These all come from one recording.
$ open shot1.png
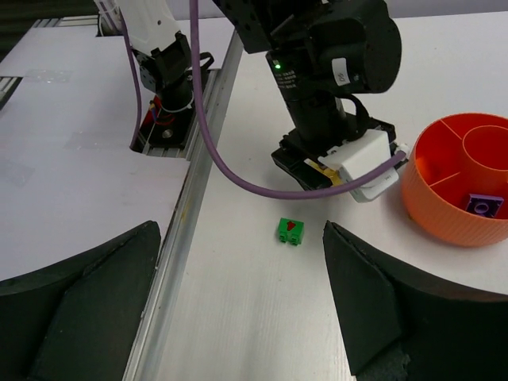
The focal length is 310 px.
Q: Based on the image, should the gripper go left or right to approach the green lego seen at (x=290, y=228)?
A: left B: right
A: B
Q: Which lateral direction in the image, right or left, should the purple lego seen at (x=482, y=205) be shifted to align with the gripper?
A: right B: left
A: B
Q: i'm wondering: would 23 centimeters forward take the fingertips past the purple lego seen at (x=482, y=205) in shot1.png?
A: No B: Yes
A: B
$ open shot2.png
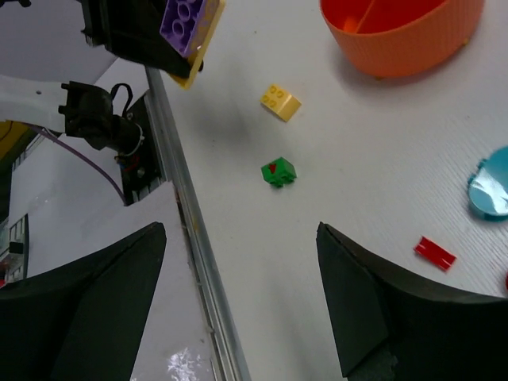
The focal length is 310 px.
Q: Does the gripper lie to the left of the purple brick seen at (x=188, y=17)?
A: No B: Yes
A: A
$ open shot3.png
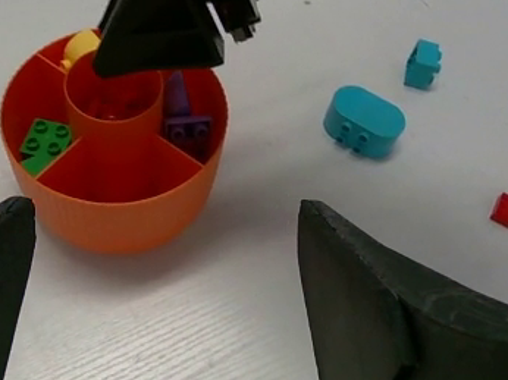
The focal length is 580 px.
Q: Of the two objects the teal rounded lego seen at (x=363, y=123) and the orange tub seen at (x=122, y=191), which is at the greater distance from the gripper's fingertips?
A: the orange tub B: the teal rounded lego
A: B
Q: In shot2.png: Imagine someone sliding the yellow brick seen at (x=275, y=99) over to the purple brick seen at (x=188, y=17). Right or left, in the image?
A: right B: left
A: B
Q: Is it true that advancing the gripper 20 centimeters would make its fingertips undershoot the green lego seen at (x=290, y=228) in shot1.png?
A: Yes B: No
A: B
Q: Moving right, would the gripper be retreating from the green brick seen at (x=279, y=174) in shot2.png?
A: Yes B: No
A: B
